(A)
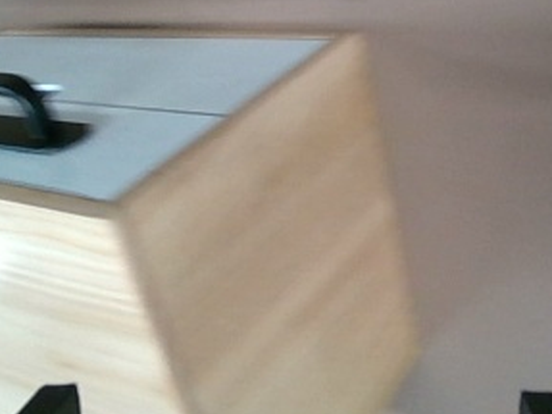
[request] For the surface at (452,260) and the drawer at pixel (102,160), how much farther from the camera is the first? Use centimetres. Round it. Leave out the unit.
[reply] 14
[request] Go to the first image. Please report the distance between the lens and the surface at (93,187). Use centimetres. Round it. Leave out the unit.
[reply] 32
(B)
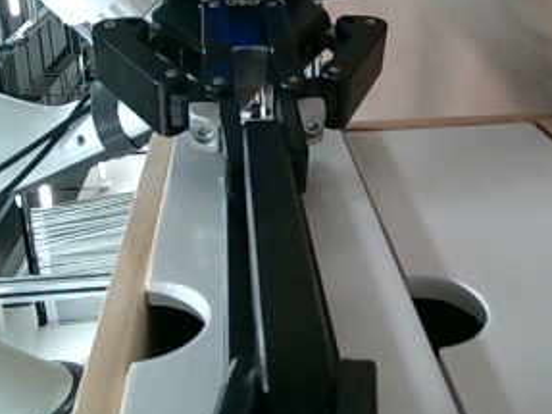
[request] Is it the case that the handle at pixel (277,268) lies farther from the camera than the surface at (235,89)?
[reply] No.
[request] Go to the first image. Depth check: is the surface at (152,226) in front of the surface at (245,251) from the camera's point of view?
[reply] Yes.
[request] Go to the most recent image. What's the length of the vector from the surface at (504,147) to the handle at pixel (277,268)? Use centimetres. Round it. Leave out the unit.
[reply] 18
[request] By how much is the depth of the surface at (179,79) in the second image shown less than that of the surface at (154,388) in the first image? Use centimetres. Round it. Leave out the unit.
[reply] 8
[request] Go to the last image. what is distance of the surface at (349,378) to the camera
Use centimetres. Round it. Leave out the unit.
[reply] 15
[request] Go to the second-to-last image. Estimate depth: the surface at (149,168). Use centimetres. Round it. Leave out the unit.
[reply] 33
